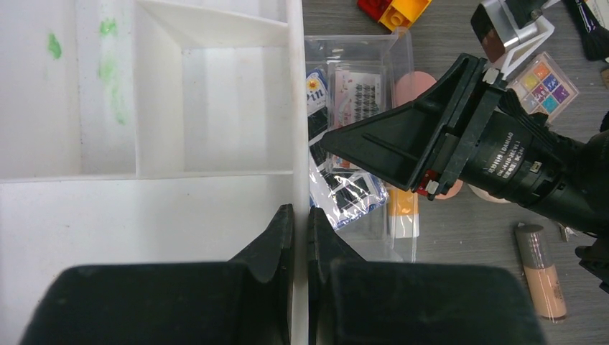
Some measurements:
The z-distance from the camera to the spot at pixel (560, 144) is 206 millimeters.
The z-distance from the camera to the spot at pixel (229, 148) is 215 millimeters.
The z-distance from the camera to the spot at pixel (492, 49) is 231 millimeters.
The z-distance from the camera to the spot at pixel (395, 190) is 358 millimeters.
The z-distance from the camera to the spot at pixel (247, 200) is 202 millimeters.
The z-distance from the camera to the spot at pixel (103, 208) is 197 millimeters.
